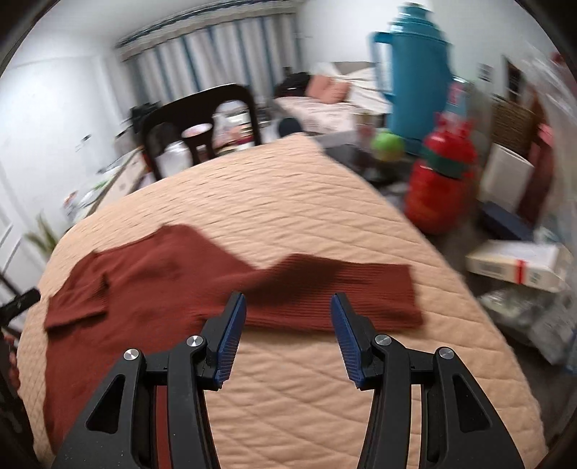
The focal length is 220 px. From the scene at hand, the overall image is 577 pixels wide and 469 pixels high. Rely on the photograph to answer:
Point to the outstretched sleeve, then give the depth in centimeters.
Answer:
[366,290], 20.8 centimeters

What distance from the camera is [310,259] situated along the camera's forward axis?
21.5 cm

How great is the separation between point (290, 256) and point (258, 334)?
81 millimetres

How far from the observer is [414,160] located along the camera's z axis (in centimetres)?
38.1

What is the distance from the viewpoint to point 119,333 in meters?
0.197

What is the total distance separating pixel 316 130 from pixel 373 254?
1826 mm

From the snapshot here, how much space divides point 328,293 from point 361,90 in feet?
7.642

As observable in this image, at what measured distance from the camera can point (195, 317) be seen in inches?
7.86

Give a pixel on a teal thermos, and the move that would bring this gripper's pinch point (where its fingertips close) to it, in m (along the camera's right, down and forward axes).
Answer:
(414, 72), offset (0.254, -0.375, 0.158)

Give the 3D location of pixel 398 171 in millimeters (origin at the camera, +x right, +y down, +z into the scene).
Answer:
(211, -134, 367)

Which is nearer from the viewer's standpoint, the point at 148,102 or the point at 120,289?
the point at 120,289

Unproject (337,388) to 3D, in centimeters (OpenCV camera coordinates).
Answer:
(4.1, 11.9, 15.0)

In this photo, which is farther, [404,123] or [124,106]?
[124,106]

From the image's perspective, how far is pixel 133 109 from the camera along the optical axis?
8.418 feet

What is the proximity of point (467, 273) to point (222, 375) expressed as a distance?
11.05 inches

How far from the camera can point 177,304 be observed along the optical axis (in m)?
0.220

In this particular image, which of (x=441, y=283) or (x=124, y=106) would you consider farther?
(x=124, y=106)

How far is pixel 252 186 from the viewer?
1.254 ft

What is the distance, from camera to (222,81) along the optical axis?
2968mm

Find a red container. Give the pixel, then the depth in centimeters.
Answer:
(443, 176), 19.8 centimeters
